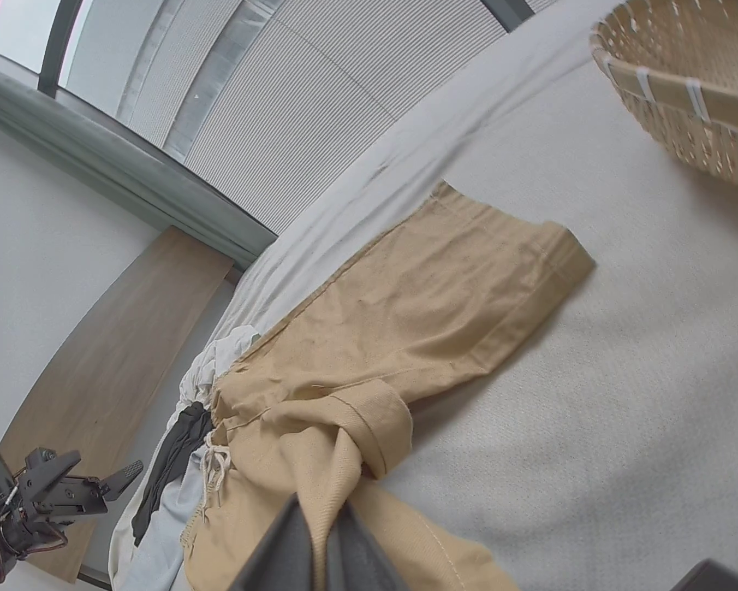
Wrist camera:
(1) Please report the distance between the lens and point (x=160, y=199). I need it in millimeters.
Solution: about 1081 mm
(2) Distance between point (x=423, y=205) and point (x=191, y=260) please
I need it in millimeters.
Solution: about 1227 mm
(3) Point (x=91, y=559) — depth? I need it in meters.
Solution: about 0.330 m
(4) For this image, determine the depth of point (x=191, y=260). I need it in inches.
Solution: about 46.5 in
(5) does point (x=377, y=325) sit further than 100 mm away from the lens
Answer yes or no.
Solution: yes
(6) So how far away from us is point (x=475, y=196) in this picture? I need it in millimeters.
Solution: about 283 mm
